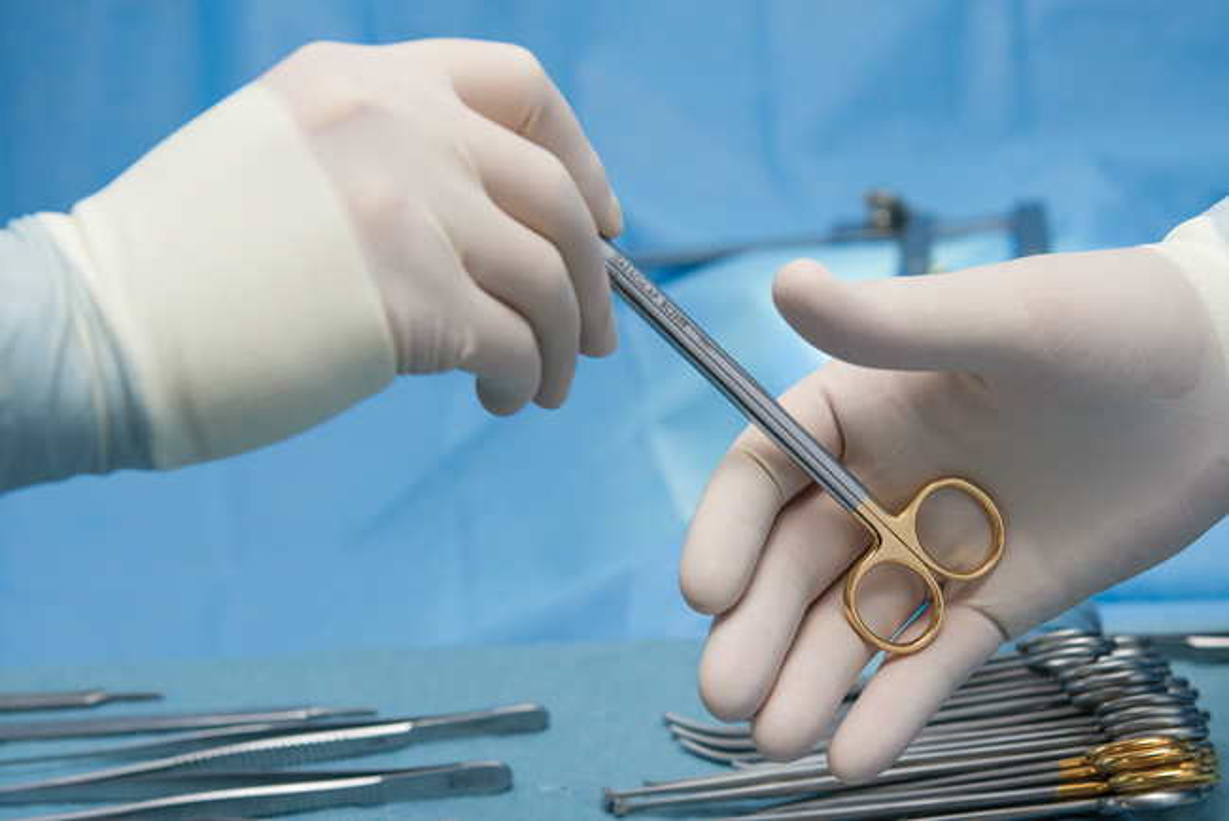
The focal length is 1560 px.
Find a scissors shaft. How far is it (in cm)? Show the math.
Position in the image: (730, 381)
Edges: (602, 248), (863, 509)
Size in pixels = sqrt((863 - 602)^2 + (509 - 248)^2) = 369 px
True size ≈ 10.7 cm
Depth = focal length * true size / size in pixels = 1560 * 10.7 / 369 = 45.2 cm
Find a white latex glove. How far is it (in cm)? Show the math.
Position in the image: (343, 244)
Edges: (76, 324), (604, 176)
Size in pixels = sqrt((604 - 76)^2 + (324 - 176)^2) = 548 px
True size ≈ 14.3 cm
Depth = focal length * true size / size in pixels = 1560 * 14.3 / 548 = 40.7 cm
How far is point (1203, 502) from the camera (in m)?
0.477
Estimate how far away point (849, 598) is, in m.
0.474
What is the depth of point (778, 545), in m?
0.477
